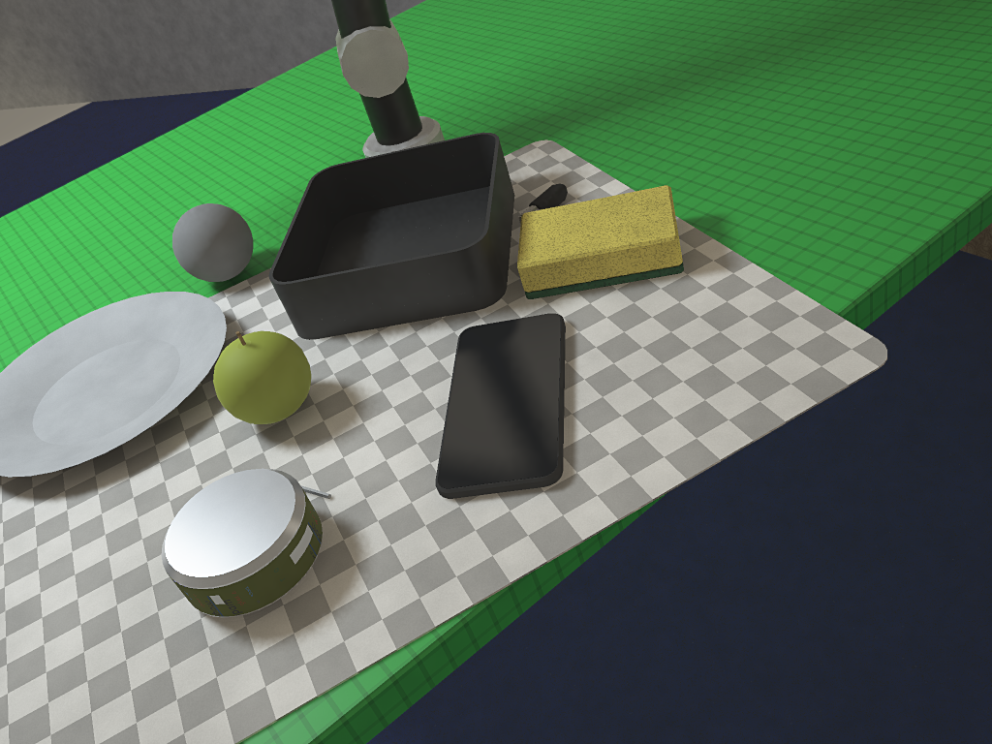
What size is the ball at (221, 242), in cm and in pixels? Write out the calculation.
True size ≈ 6.5 cm
Endpoints: (172, 242), (253, 242)
Apparent size = 253 - 172 = 81 px
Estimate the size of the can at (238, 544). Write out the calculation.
True size ≈ 8.1 cm
Endpoints: (177, 586), (308, 499)
Apparent size = √((308 - 177)² + (586 - 499)²) = 157 px
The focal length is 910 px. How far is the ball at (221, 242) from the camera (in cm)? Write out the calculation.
Depth = focal length · true size / apparent size = 910 · 6.5 / 81 = 73.0 cm
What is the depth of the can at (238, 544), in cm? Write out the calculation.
Depth = focal length · true size / apparent size = 910 · 8.1 / 157 = 46.9 cm
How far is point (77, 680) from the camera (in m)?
0.496
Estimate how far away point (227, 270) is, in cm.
77.0
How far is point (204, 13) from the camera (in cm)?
396.3
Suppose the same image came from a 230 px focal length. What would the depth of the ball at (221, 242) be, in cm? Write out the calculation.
Depth = focal length · true size / apparent size = 230 · 6.5 / 81 = 18.5 cm
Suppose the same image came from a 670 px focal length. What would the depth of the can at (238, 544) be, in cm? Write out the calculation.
Depth = focal length · true size / apparent size = 670 · 8.1 / 157 = 34.6 cm
